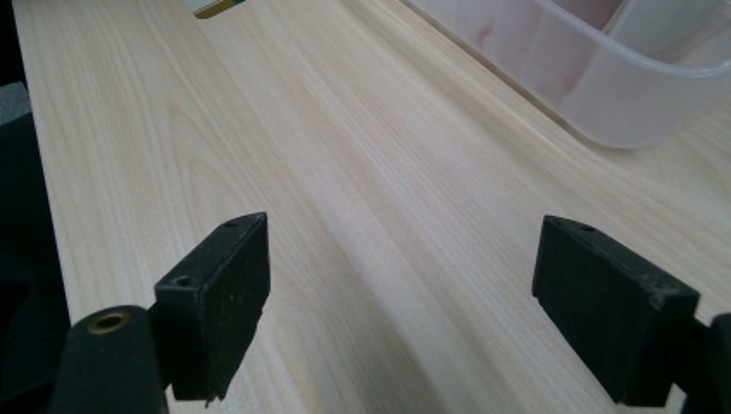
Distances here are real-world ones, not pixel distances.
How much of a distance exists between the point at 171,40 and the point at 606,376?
0.905ft

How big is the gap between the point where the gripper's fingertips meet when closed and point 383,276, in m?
0.039

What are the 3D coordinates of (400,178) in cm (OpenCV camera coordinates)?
(1.6, -1.3, 16.8)

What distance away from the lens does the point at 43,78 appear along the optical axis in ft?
0.753

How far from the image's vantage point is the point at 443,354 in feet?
0.425

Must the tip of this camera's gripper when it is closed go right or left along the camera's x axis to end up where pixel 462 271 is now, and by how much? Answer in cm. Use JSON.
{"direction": "right", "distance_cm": 2.9}

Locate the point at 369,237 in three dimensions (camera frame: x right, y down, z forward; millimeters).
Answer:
(2, 12, 155)

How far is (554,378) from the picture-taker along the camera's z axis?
4.82 inches

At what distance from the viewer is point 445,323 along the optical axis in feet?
0.442

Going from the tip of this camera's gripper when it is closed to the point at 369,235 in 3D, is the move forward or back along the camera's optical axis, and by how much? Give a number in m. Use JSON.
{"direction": "forward", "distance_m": 0.043}

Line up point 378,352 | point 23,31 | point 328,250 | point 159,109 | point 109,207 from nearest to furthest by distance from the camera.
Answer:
1. point 378,352
2. point 328,250
3. point 109,207
4. point 159,109
5. point 23,31

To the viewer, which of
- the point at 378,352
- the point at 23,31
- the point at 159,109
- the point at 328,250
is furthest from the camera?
the point at 23,31

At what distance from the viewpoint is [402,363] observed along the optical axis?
5.09 inches

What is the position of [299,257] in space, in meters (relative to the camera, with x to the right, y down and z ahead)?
(-0.027, 0.021, 0.153)

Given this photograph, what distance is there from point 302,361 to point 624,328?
10.1cm

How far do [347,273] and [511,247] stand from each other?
0.213 feet

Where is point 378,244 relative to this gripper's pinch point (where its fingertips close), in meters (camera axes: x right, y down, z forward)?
(-0.003, 0.009, 0.040)

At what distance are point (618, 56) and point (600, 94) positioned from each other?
18mm

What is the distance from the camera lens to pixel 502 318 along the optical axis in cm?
13.4

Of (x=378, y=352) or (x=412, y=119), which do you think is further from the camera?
(x=412, y=119)

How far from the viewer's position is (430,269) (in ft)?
0.477

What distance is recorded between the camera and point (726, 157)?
0.157 m

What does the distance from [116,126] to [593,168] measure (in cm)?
23.9

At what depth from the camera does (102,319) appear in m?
0.059

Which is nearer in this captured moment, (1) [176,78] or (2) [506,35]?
(2) [506,35]

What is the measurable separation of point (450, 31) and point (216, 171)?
0.480 feet

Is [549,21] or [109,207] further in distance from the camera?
[109,207]
